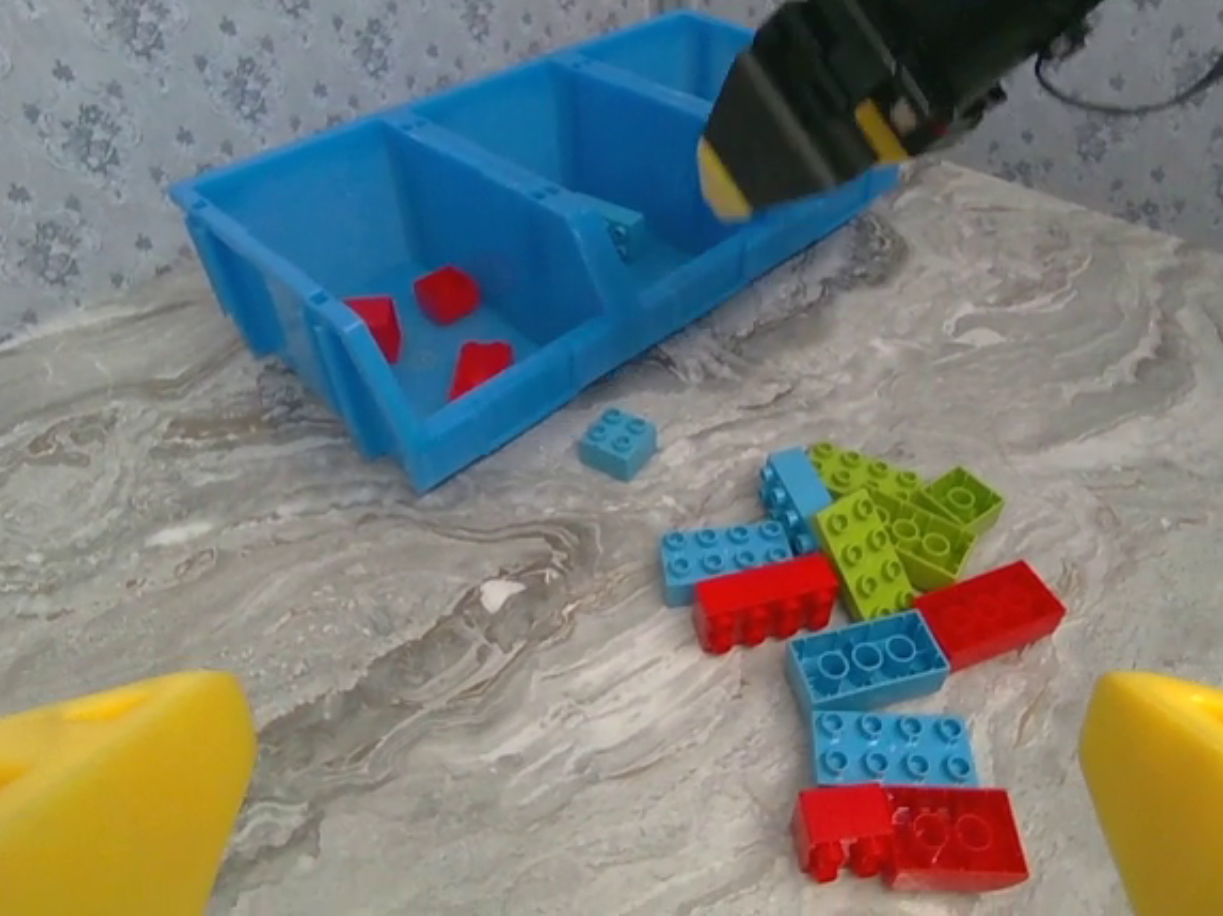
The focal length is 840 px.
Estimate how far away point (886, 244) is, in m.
0.657
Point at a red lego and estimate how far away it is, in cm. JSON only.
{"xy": [999, 611], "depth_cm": 38.2}
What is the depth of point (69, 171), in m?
0.573
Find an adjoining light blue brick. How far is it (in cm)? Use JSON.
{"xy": [701, 554], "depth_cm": 41.0}
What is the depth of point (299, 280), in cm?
42.2
